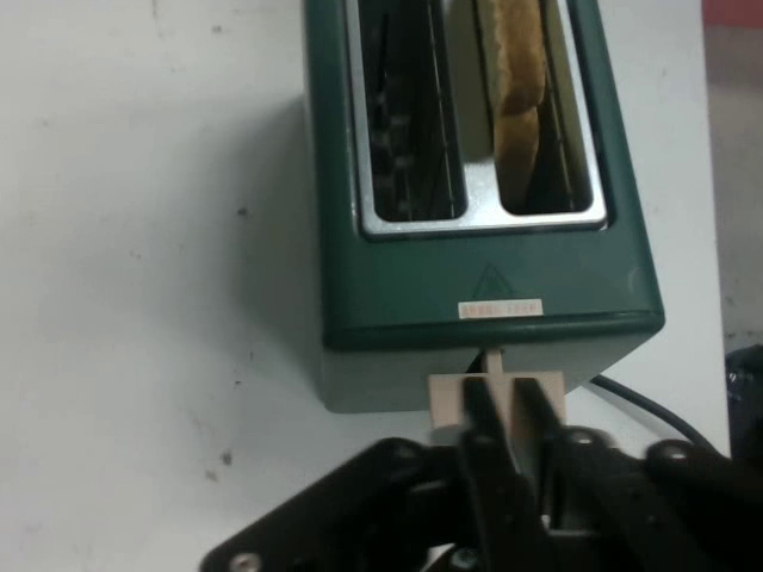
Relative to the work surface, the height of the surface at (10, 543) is 0.000 m.
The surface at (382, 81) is 0.092 m above the work surface.
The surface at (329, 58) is 0.161 m above the work surface.
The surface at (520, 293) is 0.166 m above the work surface.
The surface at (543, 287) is 0.166 m above the work surface.
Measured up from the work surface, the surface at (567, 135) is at 0.156 m.
